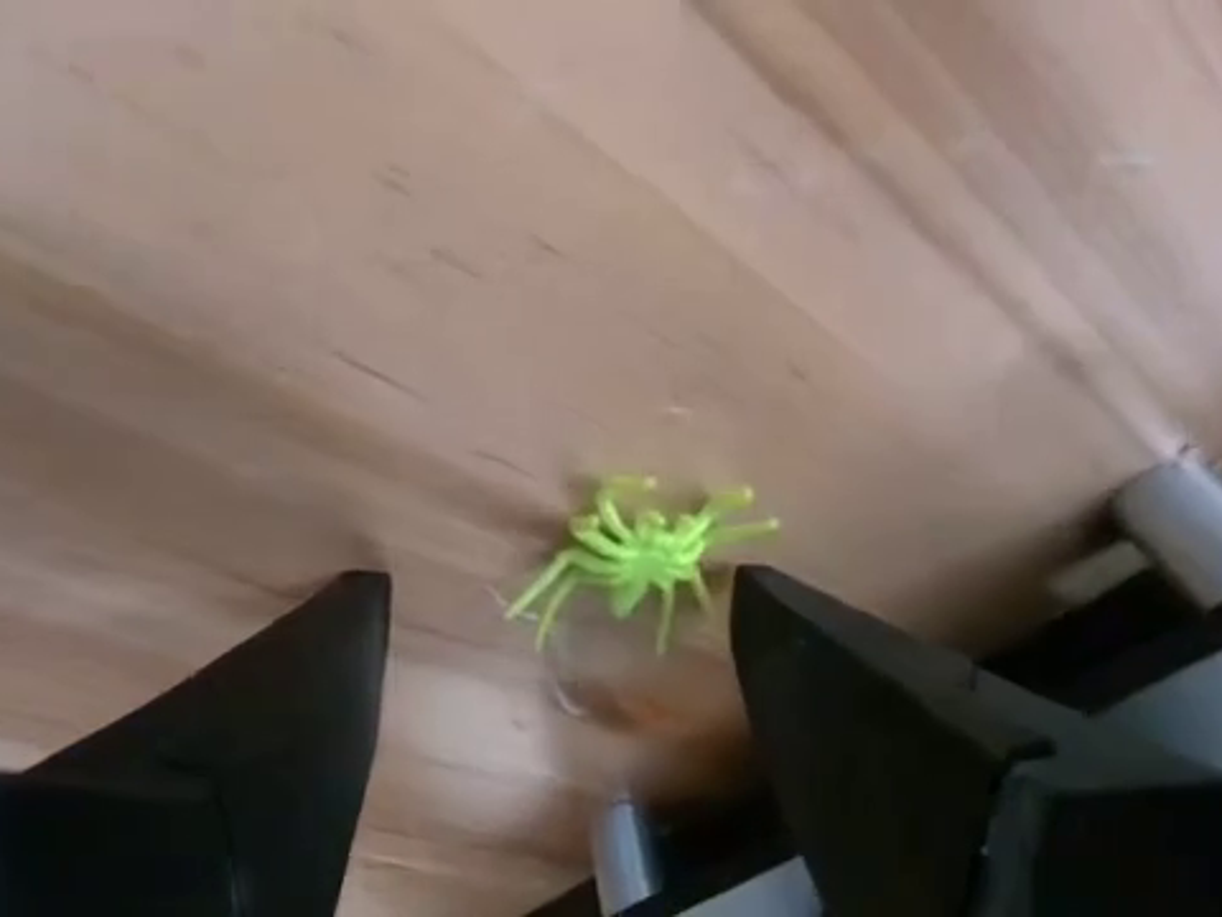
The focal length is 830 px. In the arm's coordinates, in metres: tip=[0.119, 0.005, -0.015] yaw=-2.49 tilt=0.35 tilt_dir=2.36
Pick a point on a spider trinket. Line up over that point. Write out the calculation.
Spider trinket: pixel (635, 559)
Spot straight below the gripper: (571, 594)
Offset right in the picture ≈ 0.008 m
Offset up in the picture ≈ 0.007 m
Picture right, in the arm's axes = (cos(yaw), sin(yaw)) = (cos(-2.49), sin(-2.49)) = (-0.795, -0.606)
Picture up, in the arm's axes = (-sin(yaw), cos(yaw)) = (0.606, -0.795)
Move = offset right · picture right + offset up · picture up = 0.008 · (-0.795, -0.606) + 0.007 · (0.606, -0.795) = (-0.002, -0.010) m
New position = tip + move = (0.119, 0.005) + (-0.002, -0.010) = (0.117, -0.005) m
Distance to move = √((-0.002)² + (-0.010)²) = 0.010 m
Lined up before moving (within 0.02 m)? 0.010 < 0.02, so yes
